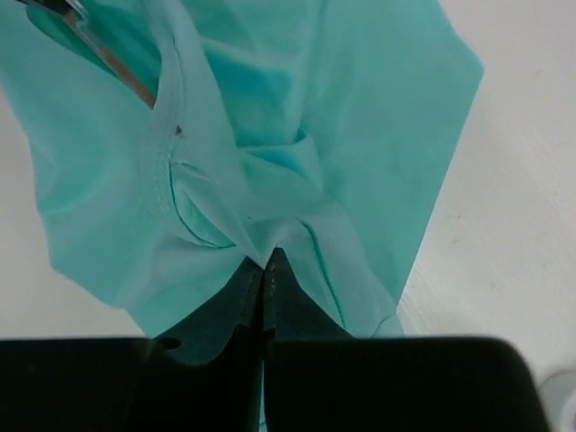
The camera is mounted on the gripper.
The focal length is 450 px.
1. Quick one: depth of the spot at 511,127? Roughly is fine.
around 36 centimetres
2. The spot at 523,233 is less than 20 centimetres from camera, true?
no
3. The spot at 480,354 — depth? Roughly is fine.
around 3 centimetres
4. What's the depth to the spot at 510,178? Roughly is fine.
around 35 centimetres
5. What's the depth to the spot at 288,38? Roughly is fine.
around 32 centimetres
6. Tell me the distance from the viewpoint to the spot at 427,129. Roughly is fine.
around 35 centimetres
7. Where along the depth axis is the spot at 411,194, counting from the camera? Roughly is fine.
around 34 centimetres
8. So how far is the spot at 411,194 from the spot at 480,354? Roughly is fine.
around 32 centimetres
